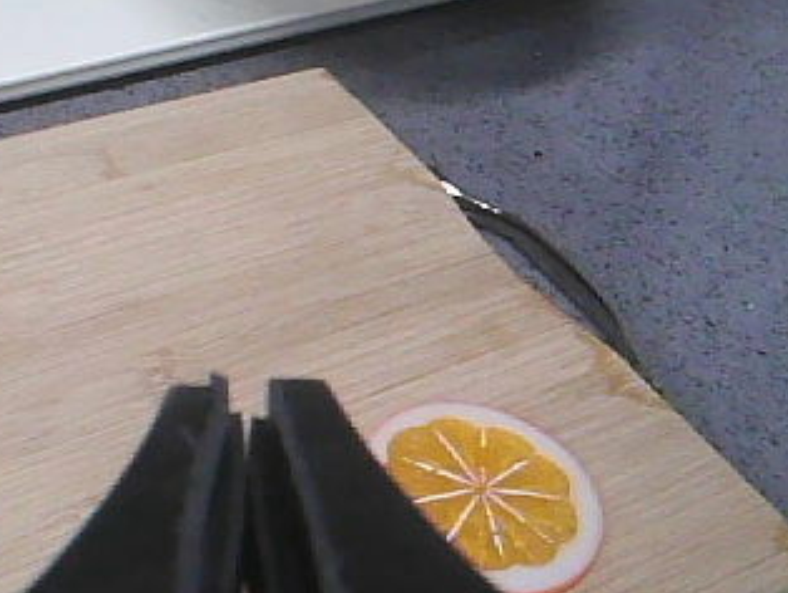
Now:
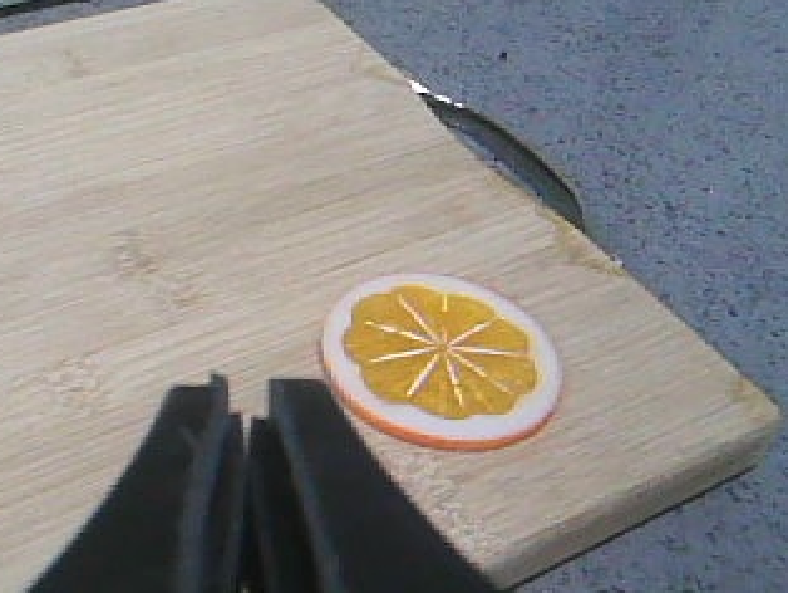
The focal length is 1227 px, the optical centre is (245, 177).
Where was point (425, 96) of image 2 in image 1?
[459, 200]
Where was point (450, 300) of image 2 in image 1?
[488, 434]
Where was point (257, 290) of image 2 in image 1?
hidden
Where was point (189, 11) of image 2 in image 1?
[223, 106]
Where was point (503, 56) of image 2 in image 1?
[538, 153]
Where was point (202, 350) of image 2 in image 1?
hidden
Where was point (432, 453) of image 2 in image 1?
out of view
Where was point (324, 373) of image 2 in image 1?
hidden
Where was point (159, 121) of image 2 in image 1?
[193, 228]
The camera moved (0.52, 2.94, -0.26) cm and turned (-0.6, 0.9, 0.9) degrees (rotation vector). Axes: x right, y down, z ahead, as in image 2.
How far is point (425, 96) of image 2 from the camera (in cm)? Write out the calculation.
Same point in image 1: (459, 200)
Lens distortion: small
With the camera's turn undone = (459, 200) rotated by (0.6, -0.9, -0.9) degrees = (439, 184)
Disparity in y = 184 - 96 = 88 px
Pixels from centre = 184 - 177 = 7 px
Depth = (focal length · move down - pixels from centre · move ahead) / disparity = (1227 · 2.94 - 7 · (-0.26)) / 88 = (3607.38 - (-1.82)) / 88 = 3609.2 / 88 = 41.0 cm
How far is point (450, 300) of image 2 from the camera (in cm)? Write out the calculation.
Same point in image 1: (488, 434)
Lens distortion: small
With the camera's turn undone = (488, 434) rotated by (0.6, -0.9, -0.9) degrees = (471, 416)
Disparity in y = 416 - 300 = 116 px
Pixels from centre = 416 - 177 = 239 px
Depth = (focal length · move down - pixels from centre · move ahead) / disparity = (1227 · 2.94 - 239 · (-0.26)) / 116 = (3607.38 - (-62.14)) / 116 = 3669.52 / 116 = 31.6 cm
